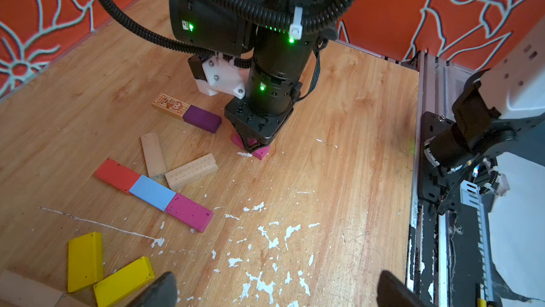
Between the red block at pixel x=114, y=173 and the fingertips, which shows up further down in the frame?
The fingertips

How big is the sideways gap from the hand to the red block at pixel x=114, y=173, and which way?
Left: 24.0 cm

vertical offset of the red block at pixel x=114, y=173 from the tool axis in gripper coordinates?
Down: 5.5 cm

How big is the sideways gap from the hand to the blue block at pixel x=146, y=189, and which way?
Left: 18.9 cm

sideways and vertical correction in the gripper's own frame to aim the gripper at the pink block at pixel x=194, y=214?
Left: 11.6 cm; down: 9.7 cm

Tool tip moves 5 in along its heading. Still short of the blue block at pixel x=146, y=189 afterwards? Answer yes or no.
Yes

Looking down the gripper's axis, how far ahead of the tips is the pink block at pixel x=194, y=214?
16.3 cm

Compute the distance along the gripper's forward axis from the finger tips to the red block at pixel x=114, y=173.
20.0 cm

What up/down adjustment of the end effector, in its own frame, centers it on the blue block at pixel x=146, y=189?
Down: 7.2 cm

